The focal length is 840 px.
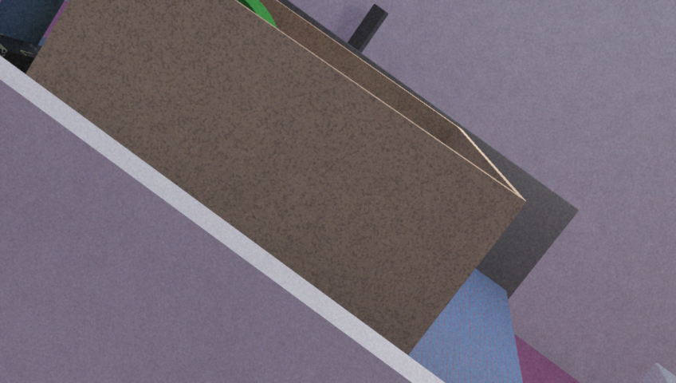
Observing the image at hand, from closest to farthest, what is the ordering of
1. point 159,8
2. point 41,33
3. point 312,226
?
point 159,8
point 312,226
point 41,33

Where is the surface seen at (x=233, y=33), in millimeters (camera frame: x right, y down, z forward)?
(-83, -125, 668)

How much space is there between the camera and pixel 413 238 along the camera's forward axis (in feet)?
2.371

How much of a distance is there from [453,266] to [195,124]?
0.251 m

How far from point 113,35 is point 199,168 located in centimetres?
12.6

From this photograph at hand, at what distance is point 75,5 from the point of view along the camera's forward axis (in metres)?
0.657

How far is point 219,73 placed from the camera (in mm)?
677

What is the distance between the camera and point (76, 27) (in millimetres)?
662

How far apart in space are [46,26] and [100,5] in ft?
0.899

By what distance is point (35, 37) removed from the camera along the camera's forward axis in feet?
2.938

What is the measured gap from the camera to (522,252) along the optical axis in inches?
59.88

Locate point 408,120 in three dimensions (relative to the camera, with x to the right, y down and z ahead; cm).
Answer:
(5.8, -5.8, 69.4)

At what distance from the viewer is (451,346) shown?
3.382 feet

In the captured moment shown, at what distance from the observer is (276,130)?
2.268 ft

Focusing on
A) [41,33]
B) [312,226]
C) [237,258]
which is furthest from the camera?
[41,33]

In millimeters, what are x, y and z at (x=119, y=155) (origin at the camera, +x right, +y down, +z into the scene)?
(-73, -12, 280)

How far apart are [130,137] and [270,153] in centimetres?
11.5

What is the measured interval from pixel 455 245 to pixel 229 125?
218 mm

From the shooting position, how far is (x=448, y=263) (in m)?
0.730

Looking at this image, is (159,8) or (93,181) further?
(159,8)

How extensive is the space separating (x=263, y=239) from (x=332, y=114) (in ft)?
0.402

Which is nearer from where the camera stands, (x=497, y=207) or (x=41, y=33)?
(x=497, y=207)

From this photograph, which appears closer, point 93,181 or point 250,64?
point 93,181
